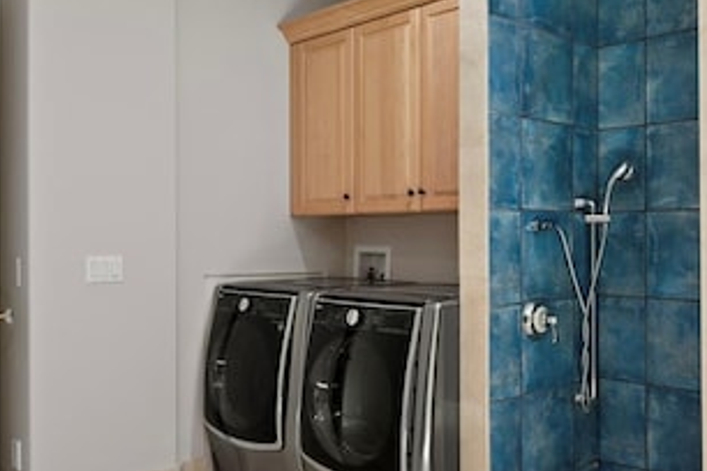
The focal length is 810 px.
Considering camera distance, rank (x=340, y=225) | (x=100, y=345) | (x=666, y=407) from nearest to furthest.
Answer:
(x=666, y=407) < (x=100, y=345) < (x=340, y=225)

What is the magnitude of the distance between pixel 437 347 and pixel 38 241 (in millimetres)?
1648

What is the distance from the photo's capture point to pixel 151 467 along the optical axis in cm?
360

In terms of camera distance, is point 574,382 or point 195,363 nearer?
point 574,382

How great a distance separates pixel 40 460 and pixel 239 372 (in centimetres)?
85

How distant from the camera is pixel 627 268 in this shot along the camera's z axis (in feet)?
9.87

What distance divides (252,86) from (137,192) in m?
0.85

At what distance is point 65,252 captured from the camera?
3.35m

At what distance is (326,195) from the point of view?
3977 mm

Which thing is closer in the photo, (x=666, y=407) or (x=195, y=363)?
(x=666, y=407)

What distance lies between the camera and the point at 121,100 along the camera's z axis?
3494mm

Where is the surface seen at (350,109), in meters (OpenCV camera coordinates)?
(-0.01, -0.60, 3.82)

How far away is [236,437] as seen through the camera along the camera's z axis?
11.8 feet

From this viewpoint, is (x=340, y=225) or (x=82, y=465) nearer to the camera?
(x=82, y=465)

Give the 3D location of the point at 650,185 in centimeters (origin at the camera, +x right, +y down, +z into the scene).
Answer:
(111, -19, 293)

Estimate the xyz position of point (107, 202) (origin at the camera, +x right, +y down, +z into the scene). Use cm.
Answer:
(-103, -14, 347)

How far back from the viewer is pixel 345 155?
12.6 ft

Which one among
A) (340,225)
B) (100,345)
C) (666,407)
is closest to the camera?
(666,407)

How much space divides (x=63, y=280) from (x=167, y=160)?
2.27 feet

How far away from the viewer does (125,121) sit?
11.5 ft

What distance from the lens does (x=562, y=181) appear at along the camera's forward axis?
9.68ft

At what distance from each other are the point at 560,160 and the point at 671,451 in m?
1.15

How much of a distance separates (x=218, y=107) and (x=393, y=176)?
94 cm
